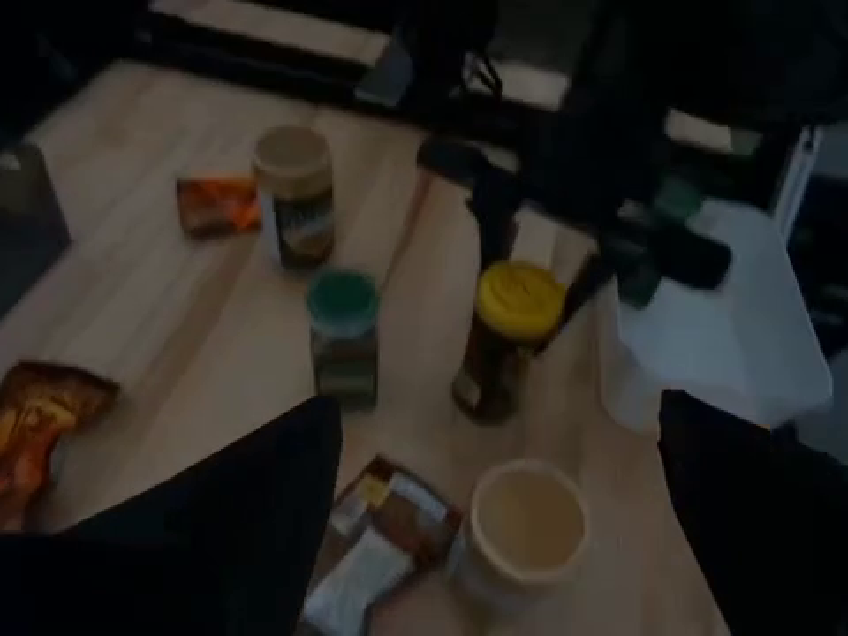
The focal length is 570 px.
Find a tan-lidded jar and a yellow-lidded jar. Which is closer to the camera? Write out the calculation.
Tan-lidded jar: at (290, 152), depth ≈ 41.2 cm
Yellow-lidded jar: at (522, 294), depth ≈ 31.7 cm
Comparison: 31.7 < 41.2
Closer: yellow-lidded jar
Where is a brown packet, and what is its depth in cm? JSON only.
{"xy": [393, 522], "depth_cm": 35.5}
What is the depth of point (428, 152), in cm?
32.9
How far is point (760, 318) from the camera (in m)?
0.478
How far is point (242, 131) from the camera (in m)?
0.595
